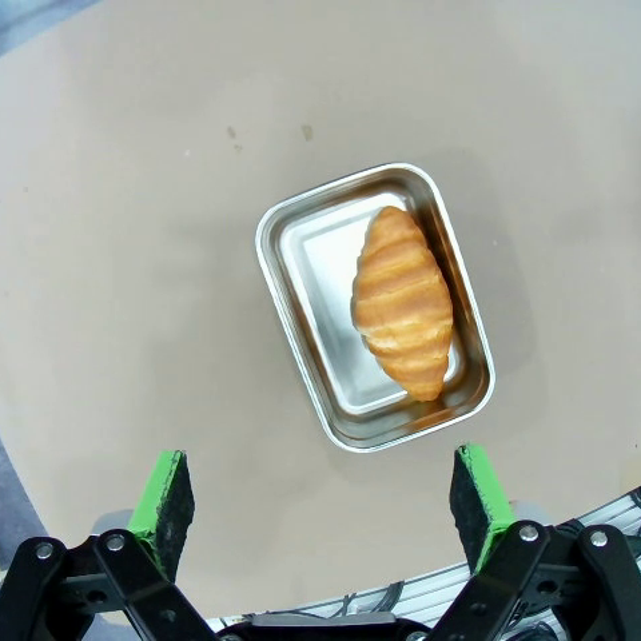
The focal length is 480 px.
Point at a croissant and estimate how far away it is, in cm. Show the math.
Pixel: (402, 299)
Edge pixels: (401, 211), (401, 386)
Span in pixels = 386 - 211 = 175 px
Real span ≈ 12.7 cm
Depth = focal length · real span / span in pixels = 480 · 12.7 / 175 = 34.8 cm
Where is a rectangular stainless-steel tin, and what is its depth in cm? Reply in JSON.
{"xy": [310, 239], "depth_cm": 36.4}
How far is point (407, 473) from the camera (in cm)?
39.6
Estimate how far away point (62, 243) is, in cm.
37.4
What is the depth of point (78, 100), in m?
0.351
